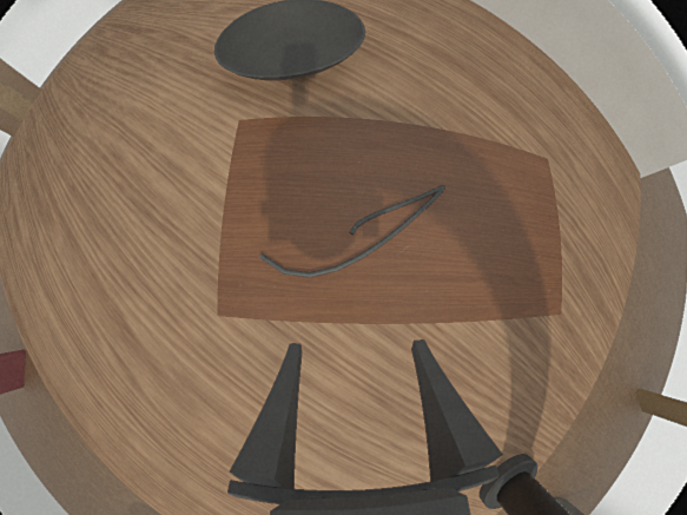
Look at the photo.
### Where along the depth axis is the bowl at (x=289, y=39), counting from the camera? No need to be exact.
Seen from the camera, the bowl at (x=289, y=39) lies at a depth of 24 centimetres.

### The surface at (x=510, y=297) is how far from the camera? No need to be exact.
The z-distance from the camera to the surface at (x=510, y=297) is 23 centimetres.

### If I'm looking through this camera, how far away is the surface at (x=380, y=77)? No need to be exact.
The surface at (x=380, y=77) appears at a camera distance of 25 centimetres.

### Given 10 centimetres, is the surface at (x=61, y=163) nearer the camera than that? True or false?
False.

